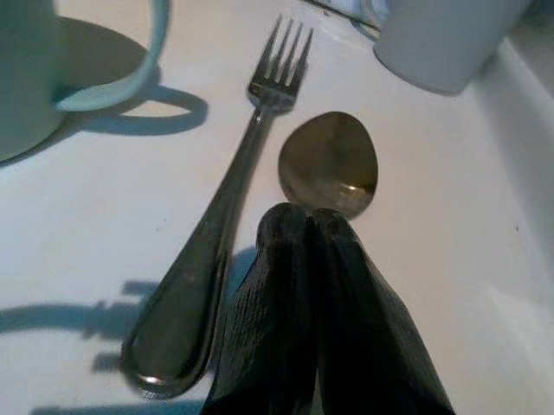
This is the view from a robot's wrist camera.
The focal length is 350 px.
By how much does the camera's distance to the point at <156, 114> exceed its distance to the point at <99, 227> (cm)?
4.0
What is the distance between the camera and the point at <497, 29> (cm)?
21.0
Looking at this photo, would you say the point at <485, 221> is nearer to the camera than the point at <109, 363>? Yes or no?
No.
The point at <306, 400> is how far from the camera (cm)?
6.5
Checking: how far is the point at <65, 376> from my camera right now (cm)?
7.5
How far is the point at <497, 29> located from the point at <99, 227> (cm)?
24.2
